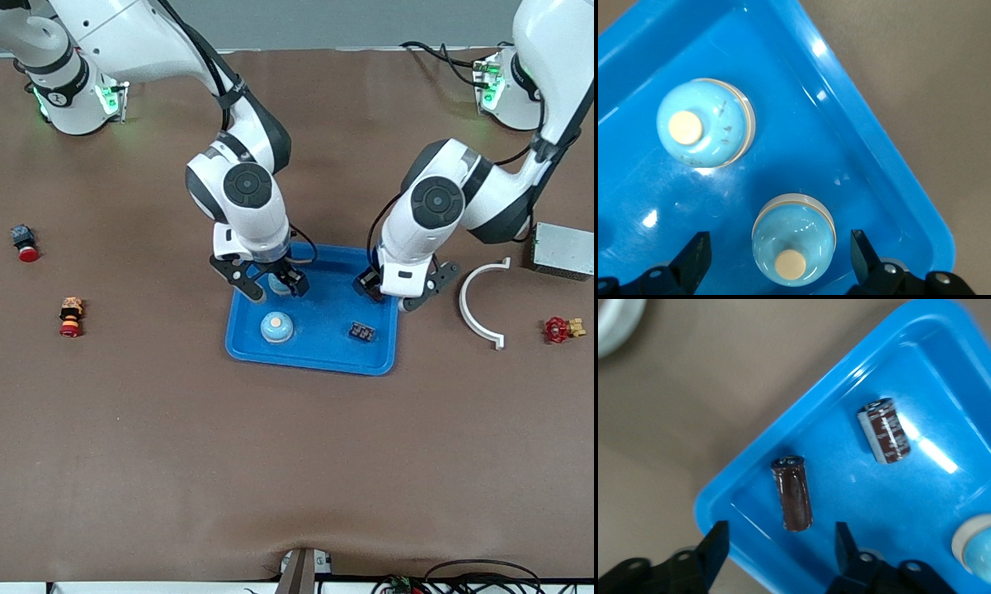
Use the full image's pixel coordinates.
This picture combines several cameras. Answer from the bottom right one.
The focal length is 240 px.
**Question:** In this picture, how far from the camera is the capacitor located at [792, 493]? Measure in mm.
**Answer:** 199 mm or so.

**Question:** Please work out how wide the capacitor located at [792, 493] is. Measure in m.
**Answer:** Looks like 0.024 m.

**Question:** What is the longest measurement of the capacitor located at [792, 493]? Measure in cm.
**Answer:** Estimated 6.6 cm.

